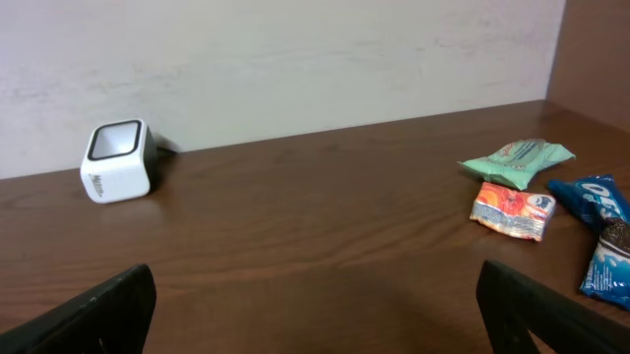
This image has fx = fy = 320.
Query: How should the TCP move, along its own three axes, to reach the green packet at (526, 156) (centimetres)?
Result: The TCP reaches the green packet at (526, 156) after a tool-frame translation of 27.1 centimetres right, 7.5 centimetres down and 30.9 centimetres forward.
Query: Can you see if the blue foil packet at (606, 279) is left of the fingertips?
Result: No
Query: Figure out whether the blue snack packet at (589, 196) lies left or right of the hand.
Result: It's right for the blue snack packet at (589, 196).
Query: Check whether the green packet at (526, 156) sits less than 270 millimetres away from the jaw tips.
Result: No
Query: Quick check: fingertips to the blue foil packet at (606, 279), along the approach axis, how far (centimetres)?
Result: Roughly 13.5 centimetres.
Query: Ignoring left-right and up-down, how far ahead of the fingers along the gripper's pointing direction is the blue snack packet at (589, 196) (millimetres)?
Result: Still 228 millimetres.
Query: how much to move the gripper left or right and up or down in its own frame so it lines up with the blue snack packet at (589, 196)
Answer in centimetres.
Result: It's 29.3 centimetres right and 8.8 centimetres down in the gripper's frame.
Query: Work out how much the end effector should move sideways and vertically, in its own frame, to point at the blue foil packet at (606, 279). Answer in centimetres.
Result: In the gripper's frame, pointing the fingers straight at the blue foil packet at (606, 279) calls for a shift of 24.6 centimetres right and 11.8 centimetres down.
